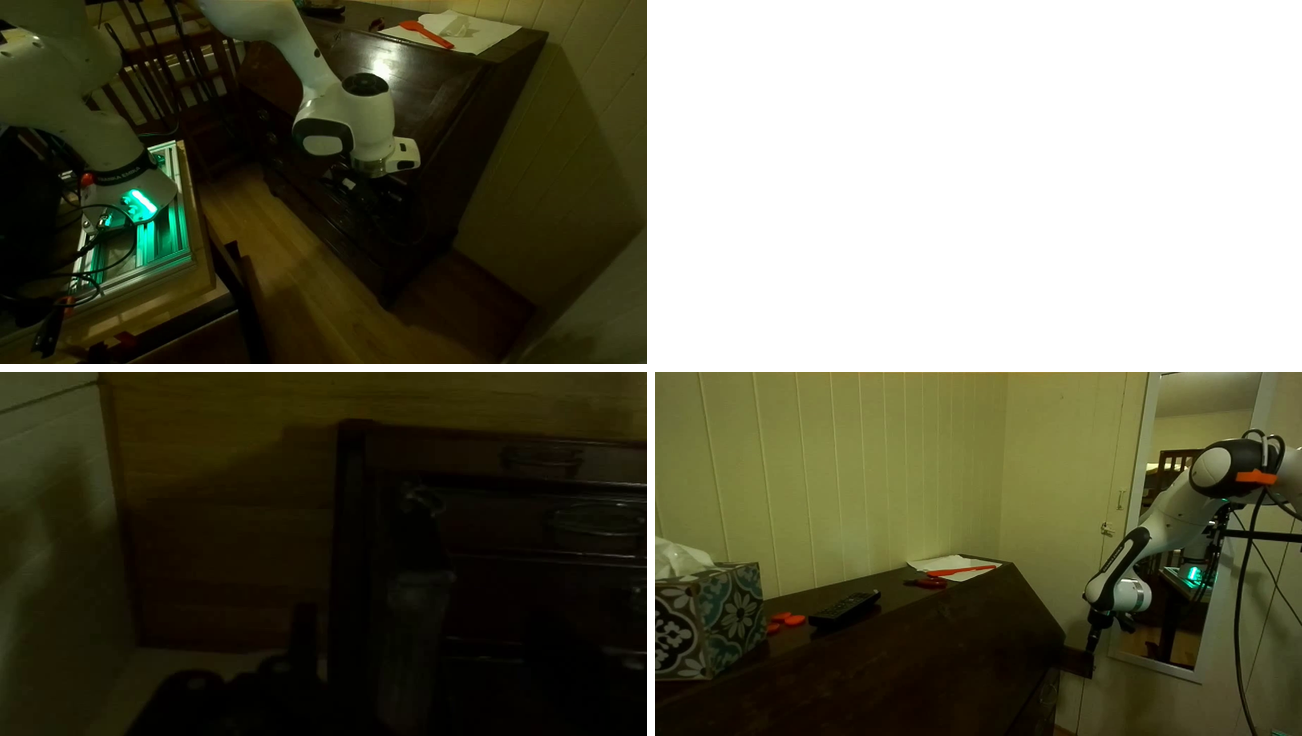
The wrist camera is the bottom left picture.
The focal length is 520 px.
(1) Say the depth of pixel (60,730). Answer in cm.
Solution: about 83.0 cm
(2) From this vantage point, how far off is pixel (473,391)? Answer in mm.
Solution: about 878 mm
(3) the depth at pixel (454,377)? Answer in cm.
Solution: about 87.0 cm
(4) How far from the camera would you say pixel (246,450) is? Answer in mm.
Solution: about 948 mm
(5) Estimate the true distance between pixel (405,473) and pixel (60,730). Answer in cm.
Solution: about 68.0 cm
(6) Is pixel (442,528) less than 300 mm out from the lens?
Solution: no
